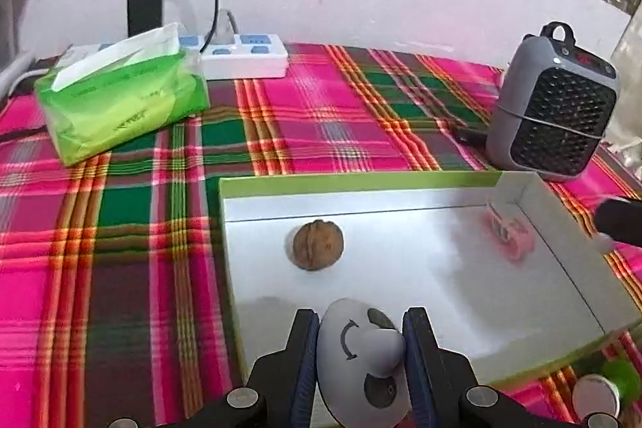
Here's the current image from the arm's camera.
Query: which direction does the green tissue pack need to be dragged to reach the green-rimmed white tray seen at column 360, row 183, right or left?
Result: right
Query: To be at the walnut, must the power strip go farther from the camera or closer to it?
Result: closer
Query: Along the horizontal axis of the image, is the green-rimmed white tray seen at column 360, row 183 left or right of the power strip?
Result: right
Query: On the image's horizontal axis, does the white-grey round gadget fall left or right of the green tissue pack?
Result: right
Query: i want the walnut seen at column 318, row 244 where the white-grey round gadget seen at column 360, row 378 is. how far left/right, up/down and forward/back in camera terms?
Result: 0.9 in to the right / 1.2 in down / 4.3 in back
